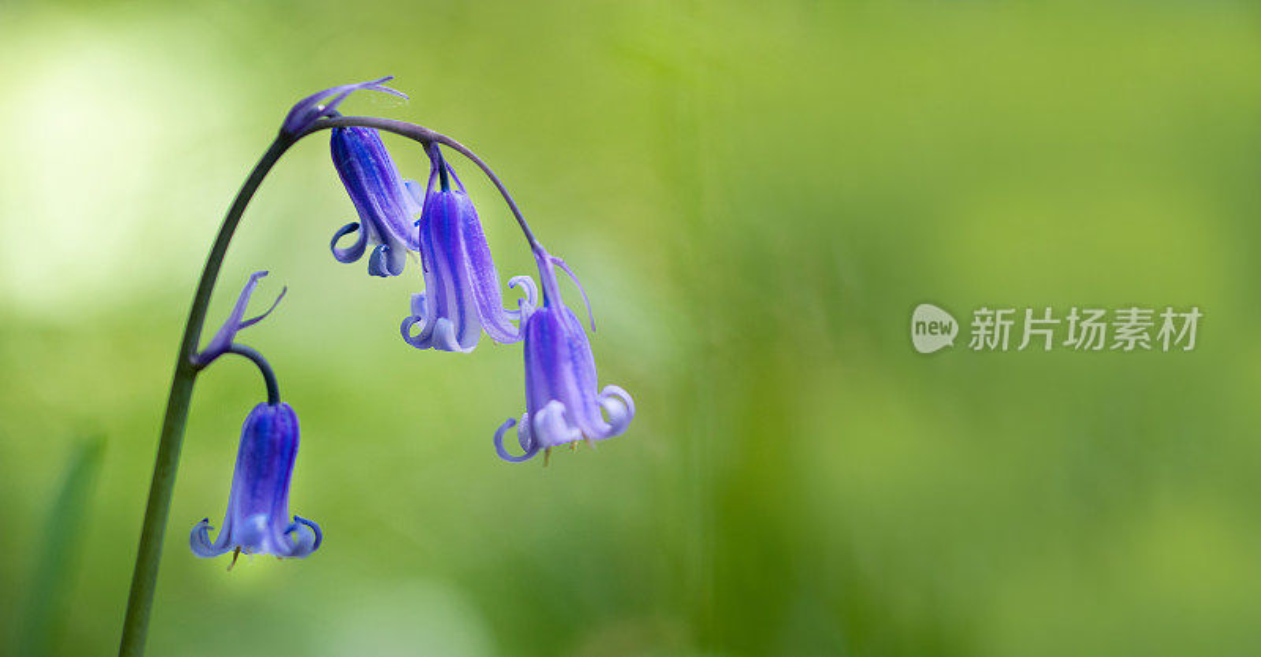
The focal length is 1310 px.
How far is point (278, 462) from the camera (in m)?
0.144
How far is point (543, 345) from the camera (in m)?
0.141
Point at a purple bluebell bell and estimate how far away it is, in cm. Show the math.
Pixel: (561, 378)
Edge pixels: (550, 256), (566, 441)
Span in the image = sqrt((566 - 550)^2 + (441 - 256)^2) = 186 px
Physical span: about 2.0 cm
Distance from the camera = focal length * physical span / span in the image = 1310 * 2.0 / 186 = 14.1 cm
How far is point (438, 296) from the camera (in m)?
0.143
